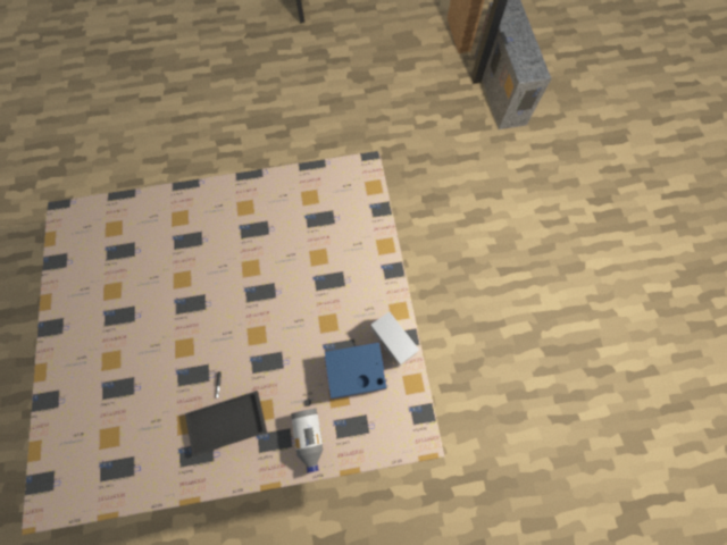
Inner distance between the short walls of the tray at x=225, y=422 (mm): 173
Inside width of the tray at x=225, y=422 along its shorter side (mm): 95
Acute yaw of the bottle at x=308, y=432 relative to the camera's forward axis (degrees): 9
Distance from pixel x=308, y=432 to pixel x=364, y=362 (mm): 209
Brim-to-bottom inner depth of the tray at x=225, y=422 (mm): 15
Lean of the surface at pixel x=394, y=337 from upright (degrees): 90
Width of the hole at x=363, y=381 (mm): 32
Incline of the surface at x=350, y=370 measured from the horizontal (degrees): 0
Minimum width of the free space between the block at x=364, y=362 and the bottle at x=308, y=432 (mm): 44
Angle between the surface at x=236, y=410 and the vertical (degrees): 90
